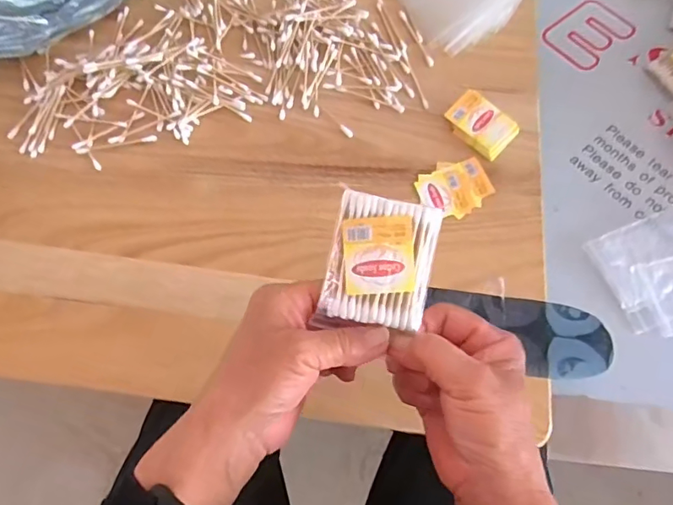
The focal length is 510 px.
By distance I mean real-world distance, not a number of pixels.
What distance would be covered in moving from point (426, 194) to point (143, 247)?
0.25 meters

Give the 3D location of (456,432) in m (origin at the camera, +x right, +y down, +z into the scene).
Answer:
(0.063, 0.095, 0.269)

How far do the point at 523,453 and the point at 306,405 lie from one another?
244mm

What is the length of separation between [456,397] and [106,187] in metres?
0.35

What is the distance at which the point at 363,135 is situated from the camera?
1.529 ft

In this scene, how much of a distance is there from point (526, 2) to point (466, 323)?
38.5cm

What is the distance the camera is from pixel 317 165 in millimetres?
457

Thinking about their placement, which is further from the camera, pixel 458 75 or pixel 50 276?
pixel 458 75

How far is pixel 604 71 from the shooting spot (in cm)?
56.0

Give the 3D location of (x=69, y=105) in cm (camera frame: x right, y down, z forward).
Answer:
(-25.3, -13.9, 47.2)

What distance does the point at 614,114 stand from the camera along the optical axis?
21.31 inches

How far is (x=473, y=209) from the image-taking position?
17.42 inches

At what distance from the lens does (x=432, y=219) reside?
11.26 inches

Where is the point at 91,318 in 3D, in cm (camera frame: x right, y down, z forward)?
(-19.2, 5.2, 39.1)

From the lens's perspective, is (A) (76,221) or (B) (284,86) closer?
(A) (76,221)

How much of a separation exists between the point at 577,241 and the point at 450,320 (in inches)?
9.63

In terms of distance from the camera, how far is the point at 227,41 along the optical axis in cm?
50.0

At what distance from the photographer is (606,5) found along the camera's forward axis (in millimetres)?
590

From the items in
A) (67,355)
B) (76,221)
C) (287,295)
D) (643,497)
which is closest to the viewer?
(287,295)

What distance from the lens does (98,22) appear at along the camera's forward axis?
1.662 ft

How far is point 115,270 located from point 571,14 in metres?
0.56

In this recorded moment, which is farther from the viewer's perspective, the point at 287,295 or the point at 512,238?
the point at 512,238

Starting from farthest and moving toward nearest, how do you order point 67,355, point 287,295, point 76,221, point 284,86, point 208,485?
point 284,86 → point 76,221 → point 67,355 → point 287,295 → point 208,485
